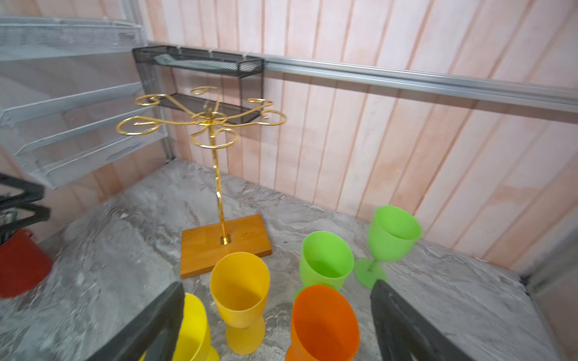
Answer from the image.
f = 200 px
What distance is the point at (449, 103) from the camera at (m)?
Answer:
Looks like 0.428 m.
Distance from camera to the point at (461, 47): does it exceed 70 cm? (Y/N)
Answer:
N
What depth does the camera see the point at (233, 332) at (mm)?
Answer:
The camera is 378 mm from the point at (233, 332).
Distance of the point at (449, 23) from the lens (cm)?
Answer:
The point at (449, 23) sits about 37.8 cm away.
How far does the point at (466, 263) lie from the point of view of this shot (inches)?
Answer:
Its depth is about 20.3 in.
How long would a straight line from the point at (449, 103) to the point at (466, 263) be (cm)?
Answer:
About 38.2 cm apart.
